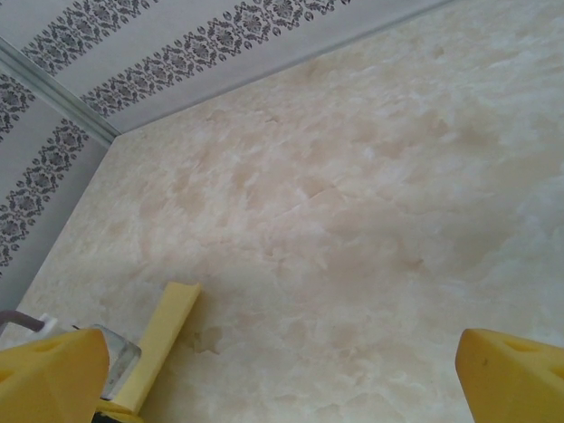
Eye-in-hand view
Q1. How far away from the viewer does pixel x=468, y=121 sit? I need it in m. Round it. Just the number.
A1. 0.33

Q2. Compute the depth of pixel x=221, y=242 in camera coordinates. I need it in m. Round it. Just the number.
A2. 0.43

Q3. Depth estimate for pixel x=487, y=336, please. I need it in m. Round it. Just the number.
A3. 0.08

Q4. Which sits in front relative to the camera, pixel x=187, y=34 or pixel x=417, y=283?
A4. pixel x=417, y=283

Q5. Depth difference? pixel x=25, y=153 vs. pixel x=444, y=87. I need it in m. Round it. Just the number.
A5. 0.38

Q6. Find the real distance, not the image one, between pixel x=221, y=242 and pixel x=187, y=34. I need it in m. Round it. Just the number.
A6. 0.39

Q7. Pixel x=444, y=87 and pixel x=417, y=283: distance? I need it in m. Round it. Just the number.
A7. 0.22

